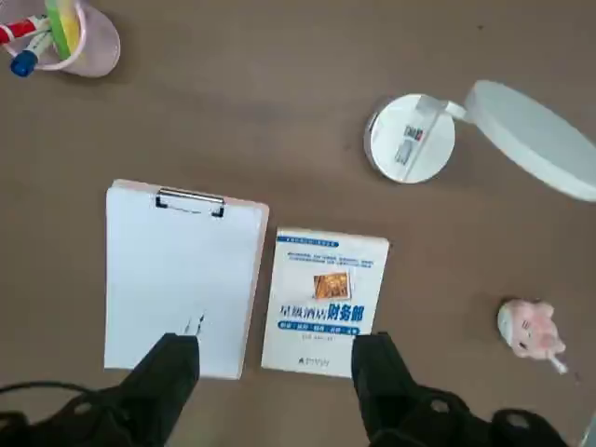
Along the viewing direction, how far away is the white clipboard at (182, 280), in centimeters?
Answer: ~54.5 centimeters
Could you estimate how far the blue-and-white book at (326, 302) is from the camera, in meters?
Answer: ~0.564 meters
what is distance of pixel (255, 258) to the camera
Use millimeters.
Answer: ~543 millimeters
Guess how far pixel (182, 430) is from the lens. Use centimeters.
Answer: ~63.2 centimeters
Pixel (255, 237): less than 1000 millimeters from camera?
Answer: Yes
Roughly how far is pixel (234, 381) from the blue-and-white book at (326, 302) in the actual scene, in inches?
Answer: ~8.5 inches
